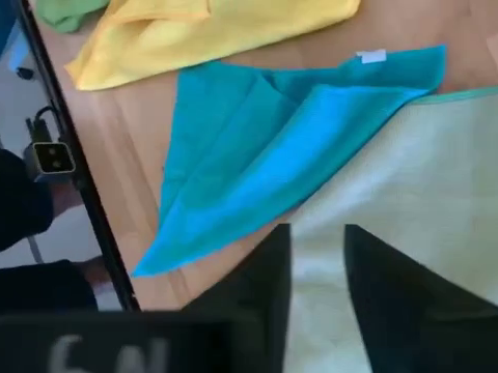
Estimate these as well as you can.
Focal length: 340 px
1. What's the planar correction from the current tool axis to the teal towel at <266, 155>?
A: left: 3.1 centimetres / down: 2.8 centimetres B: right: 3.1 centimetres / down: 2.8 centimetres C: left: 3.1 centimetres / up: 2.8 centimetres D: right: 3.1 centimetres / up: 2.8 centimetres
A
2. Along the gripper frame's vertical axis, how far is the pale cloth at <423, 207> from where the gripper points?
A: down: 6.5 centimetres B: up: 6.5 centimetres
A
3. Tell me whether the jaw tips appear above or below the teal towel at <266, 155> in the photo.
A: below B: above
A
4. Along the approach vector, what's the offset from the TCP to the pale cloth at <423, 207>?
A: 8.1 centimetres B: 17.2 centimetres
B
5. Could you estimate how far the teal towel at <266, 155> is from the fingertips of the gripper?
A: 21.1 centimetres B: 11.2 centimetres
A
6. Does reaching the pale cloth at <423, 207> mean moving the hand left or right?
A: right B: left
A
